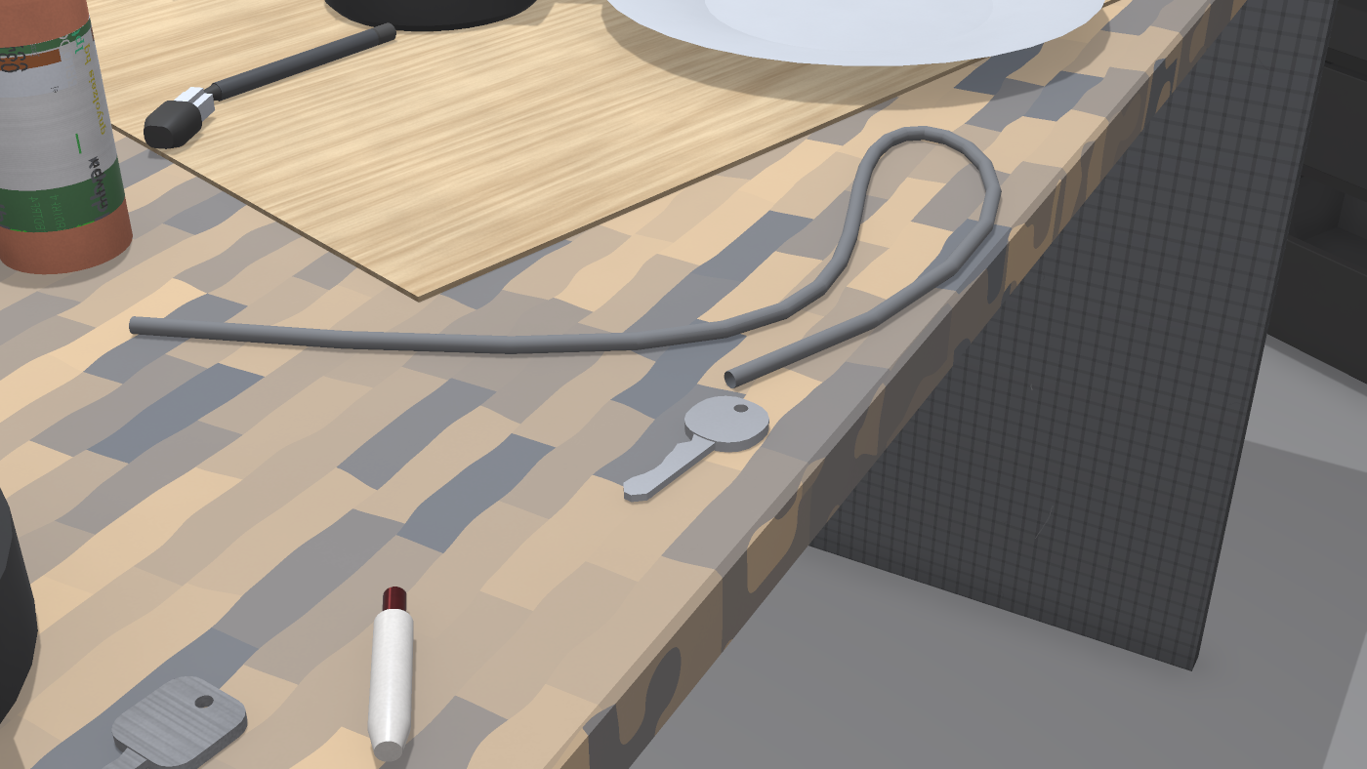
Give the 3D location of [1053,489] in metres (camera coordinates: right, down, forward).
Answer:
(0.289, 0.082, 1.310)

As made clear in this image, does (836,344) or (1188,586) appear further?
(1188,586)

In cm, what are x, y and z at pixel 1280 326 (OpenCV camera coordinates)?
(61.4, -6.0, 172.0)

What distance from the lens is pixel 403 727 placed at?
13.75 inches

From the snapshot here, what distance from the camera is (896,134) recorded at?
0.613 metres

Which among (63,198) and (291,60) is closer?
(63,198)

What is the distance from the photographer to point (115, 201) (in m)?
0.537

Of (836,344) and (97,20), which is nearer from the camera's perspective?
(836,344)

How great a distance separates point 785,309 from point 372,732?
20.6 cm

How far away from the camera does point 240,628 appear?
386 mm

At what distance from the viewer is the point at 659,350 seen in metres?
0.492

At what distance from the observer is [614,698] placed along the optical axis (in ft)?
1.208

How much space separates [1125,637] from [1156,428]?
200mm

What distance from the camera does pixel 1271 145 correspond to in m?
1.096

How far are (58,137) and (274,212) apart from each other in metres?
0.078

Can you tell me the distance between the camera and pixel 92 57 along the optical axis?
1.689 feet

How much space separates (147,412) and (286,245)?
0.335 feet

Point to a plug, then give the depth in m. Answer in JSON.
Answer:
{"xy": [391, 677], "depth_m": 0.359}
